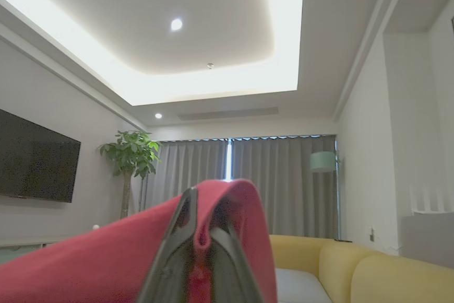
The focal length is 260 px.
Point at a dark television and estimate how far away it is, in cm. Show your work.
Position in the image: (11, 158)
Edges: (4, 194), (23, 119)
Span in the image = sqrt((23 - 4)^2 + (194 - 119)^2) = 77 px
Actual span: about 70.5 cm
Distance from the camera = focal length * actual span / span in the image = 260 * 70.5 / 77 = 238.1 cm
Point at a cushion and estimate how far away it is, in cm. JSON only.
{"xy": [300, 291], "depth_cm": 172.6}
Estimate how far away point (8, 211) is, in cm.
230.7
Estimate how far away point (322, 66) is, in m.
2.508
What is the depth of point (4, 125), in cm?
220.6
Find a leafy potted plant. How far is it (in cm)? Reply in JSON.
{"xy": [131, 152], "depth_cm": 348.4}
